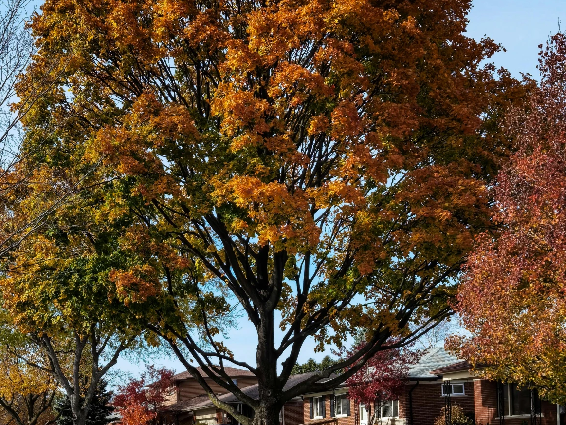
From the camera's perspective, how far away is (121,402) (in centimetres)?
5457

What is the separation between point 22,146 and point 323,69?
7.64 meters

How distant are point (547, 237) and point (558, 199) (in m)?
0.71

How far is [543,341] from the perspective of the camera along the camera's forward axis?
49.6 feet

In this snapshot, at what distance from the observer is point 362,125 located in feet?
67.0

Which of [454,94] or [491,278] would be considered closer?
[491,278]

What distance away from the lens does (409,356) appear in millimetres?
40037

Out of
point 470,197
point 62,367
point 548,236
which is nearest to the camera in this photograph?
point 548,236

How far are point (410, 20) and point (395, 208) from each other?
15.0 ft

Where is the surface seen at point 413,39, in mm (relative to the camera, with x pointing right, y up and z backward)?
(3274, 4359, -21836)

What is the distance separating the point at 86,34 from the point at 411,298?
11284 millimetres

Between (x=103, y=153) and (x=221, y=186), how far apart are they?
3.02 meters

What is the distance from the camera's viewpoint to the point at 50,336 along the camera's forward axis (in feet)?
99.3

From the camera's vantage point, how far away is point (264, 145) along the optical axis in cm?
2063

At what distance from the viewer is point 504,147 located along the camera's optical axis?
23041mm

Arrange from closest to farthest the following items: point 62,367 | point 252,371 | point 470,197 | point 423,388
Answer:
point 470,197, point 252,371, point 423,388, point 62,367

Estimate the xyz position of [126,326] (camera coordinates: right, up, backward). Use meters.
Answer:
(-4.33, -3.14, -23.78)

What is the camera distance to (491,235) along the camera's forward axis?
20.9 meters

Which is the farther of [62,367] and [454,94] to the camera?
[62,367]

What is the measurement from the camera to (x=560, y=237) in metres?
15.6

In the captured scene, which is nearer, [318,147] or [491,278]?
[491,278]

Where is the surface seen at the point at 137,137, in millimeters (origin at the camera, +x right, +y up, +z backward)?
(-3627, 1874, -21207)

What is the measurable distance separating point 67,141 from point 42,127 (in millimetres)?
1258
